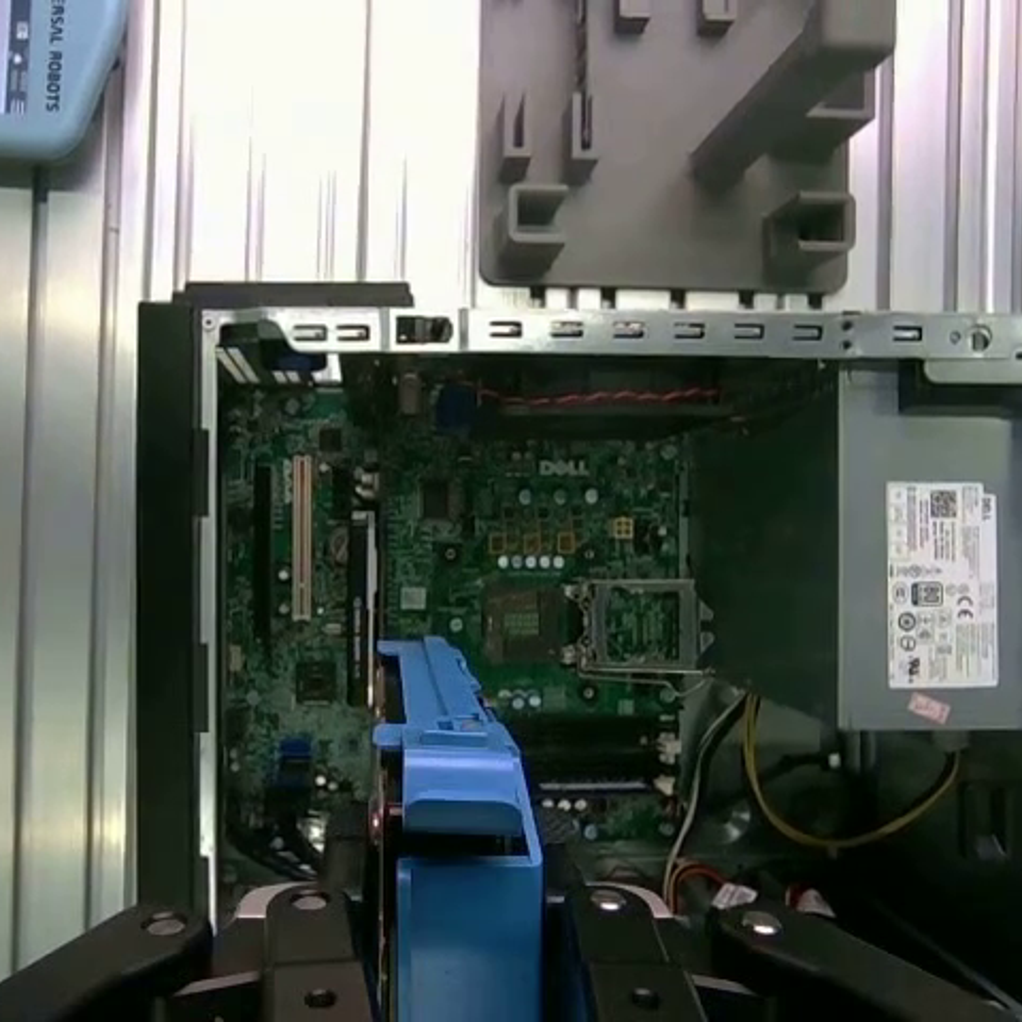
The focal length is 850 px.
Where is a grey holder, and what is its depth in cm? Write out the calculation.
Position in the image: (684, 165)
Edges: (482, 141), (844, 146)
Span in the image = sqrt((844 - 482)^2 + (146 - 141)^2) = 362 px
Actual span ≈ 20.0 cm
Depth = focal length * actual span / span in the image = 850 * 20.0 / 362 = 47.0 cm
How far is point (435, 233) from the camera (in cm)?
47.4
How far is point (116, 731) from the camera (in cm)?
46.6
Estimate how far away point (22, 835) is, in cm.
46.5
